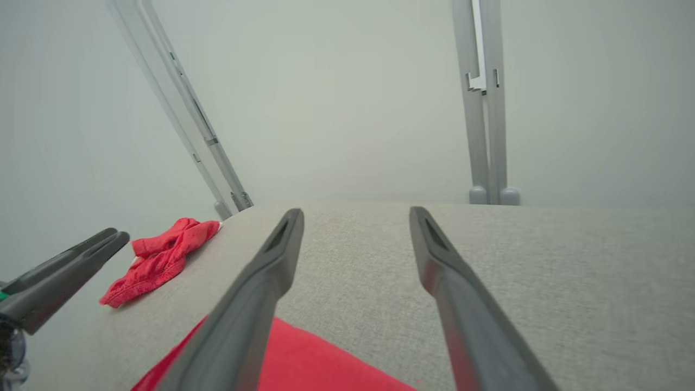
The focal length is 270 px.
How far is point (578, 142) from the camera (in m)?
0.489
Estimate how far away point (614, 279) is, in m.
0.211
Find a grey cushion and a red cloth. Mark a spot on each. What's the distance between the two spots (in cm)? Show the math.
Grey cushion: pixel (585, 270), depth ≈ 22.7 cm
Red cloth: pixel (163, 250), depth ≈ 45.2 cm
Offset in the image plane ≈ 52.4 cm
Depth offset = 45.2 − 22.7 = 22.5 cm
Straight-line distance = √(offset in the image plane² + depth offset²) = √(52.4² + 22.5²) = 57.0 cm
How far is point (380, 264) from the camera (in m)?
0.307
